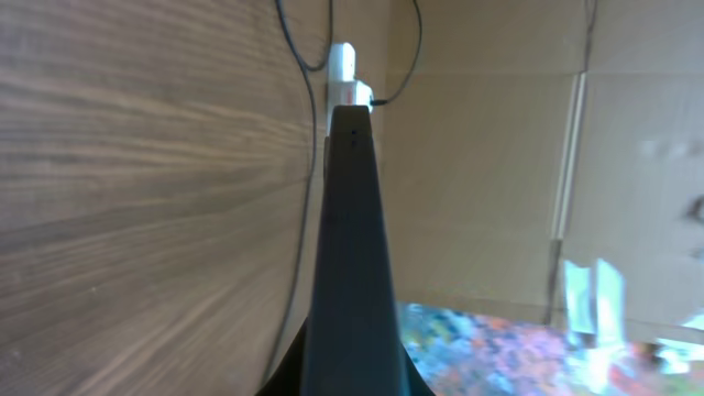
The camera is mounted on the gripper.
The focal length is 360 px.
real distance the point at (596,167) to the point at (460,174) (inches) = 11.7
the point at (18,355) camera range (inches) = 6.9
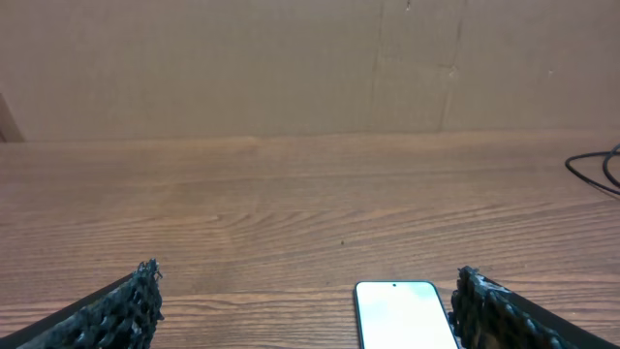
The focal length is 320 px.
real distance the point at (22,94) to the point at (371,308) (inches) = 27.3
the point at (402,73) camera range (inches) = 22.9
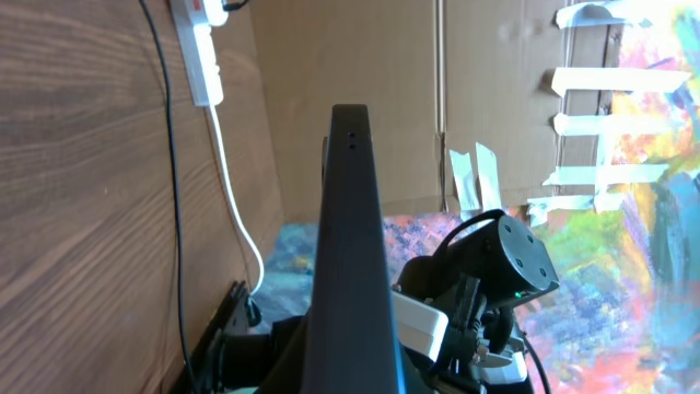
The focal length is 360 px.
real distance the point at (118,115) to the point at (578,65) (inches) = 38.5
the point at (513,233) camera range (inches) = 10.1
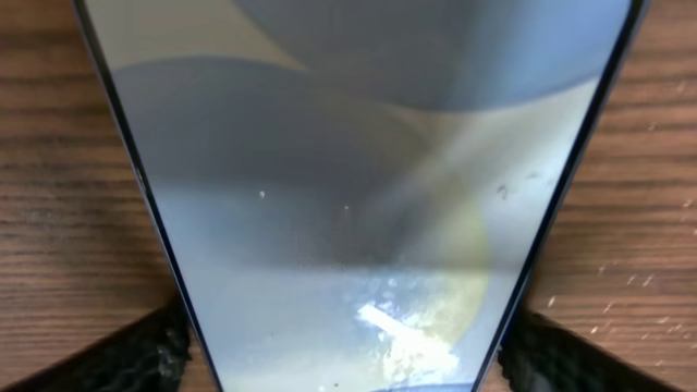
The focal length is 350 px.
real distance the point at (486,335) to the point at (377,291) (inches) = 1.3
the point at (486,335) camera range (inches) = 3.5
